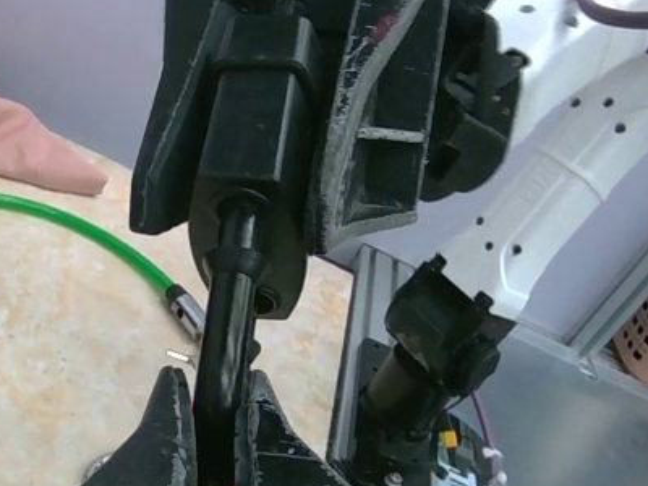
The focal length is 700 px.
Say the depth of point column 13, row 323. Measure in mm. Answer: 506 mm
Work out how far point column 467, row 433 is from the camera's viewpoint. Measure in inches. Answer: 25.9 in
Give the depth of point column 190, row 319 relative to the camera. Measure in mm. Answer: 591 mm
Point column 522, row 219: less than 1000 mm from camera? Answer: Yep
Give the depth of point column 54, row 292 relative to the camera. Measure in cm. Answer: 55.9 cm
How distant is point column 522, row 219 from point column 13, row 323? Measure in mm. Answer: 381 mm
